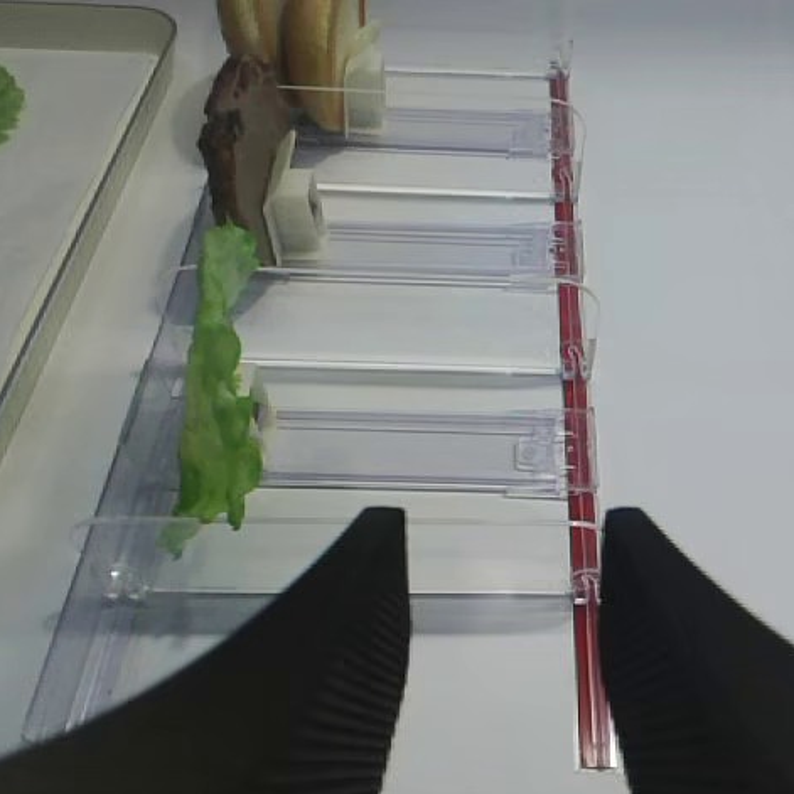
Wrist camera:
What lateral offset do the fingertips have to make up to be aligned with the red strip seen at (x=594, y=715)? right: 2.9 cm
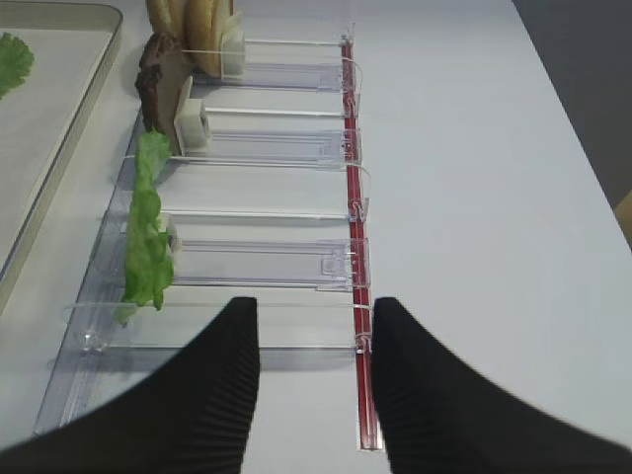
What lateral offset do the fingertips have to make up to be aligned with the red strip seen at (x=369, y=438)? right: 3.0 cm
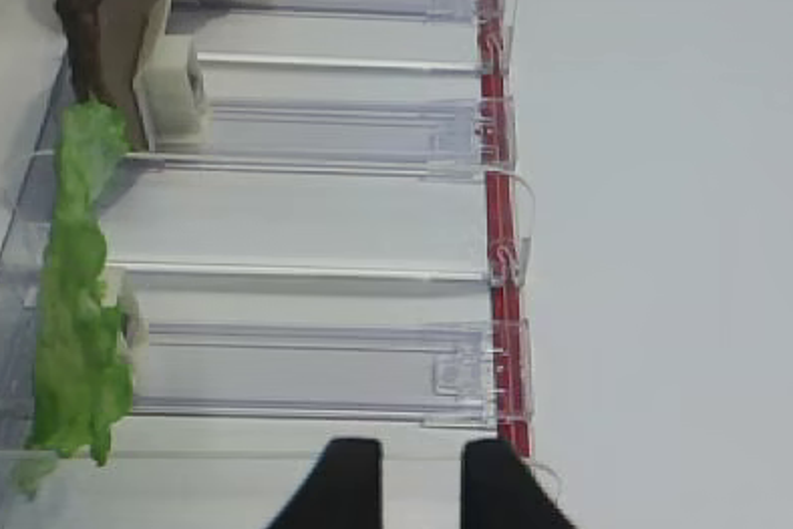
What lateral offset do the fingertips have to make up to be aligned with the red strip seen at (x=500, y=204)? right: 3.1 cm
